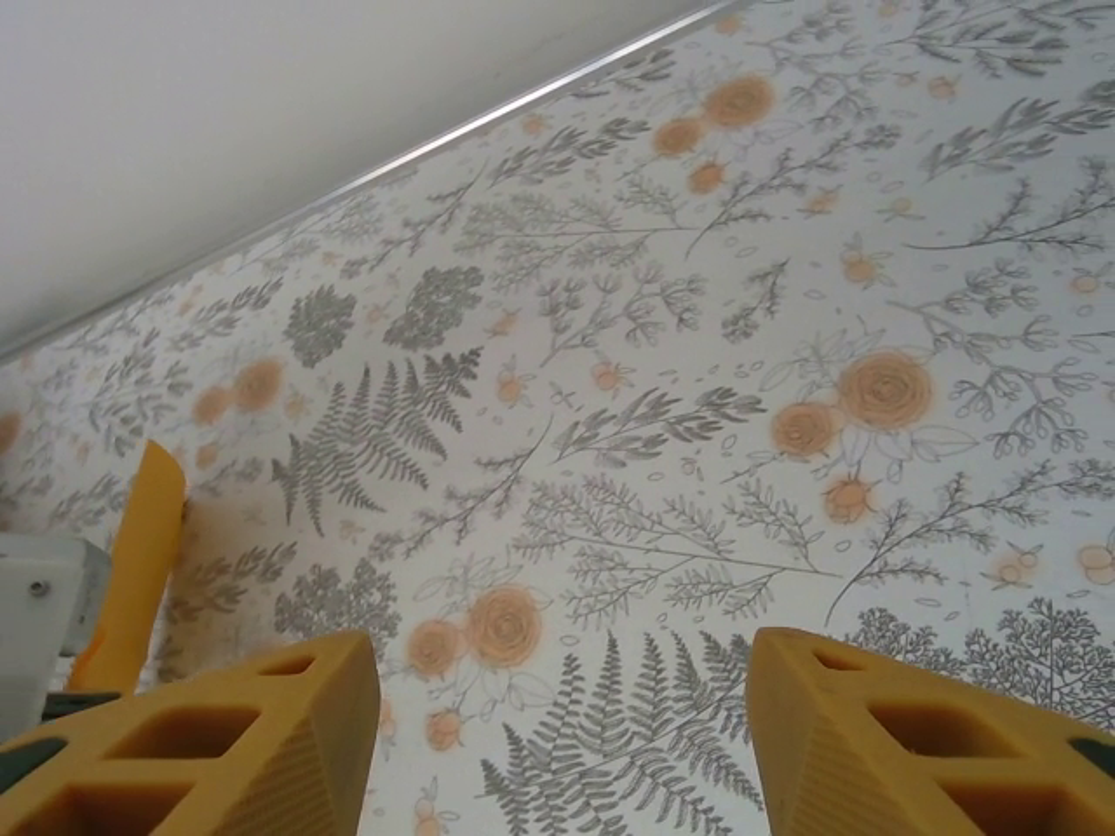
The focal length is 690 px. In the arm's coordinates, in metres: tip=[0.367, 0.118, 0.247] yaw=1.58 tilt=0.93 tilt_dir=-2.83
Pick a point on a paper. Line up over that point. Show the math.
Paper: at (148, 540)
Where the gripper would land: (768, 699)
Error right in the picture ≈ -0.332 m
Error up in the picture ≈ 0.088 m
Picture right, in the arm's axes = (cos(yaw), sin(yaw)) = (cos(1.58), sin(1.58)) = (-0.009, 1.000)
Picture up, in the arm's axes = (-sin(yaw), cos(yaw)) = (-1.000, -0.009)
Move = error right × picture right + error up × picture up = -0.332 × (-0.009, 1.000) + 0.088 × (-1.000, -0.009) = (-0.085, -0.333) m
Target = tip + move = (0.367, 0.118) + (-0.085, -0.333) = (0.282, -0.215) m
Distance to move = √((-0.085)² + (-0.333)²) = 0.344 m
Lined up before moving (within 0.02 m)? 0.344 ≥ 0.02, so no
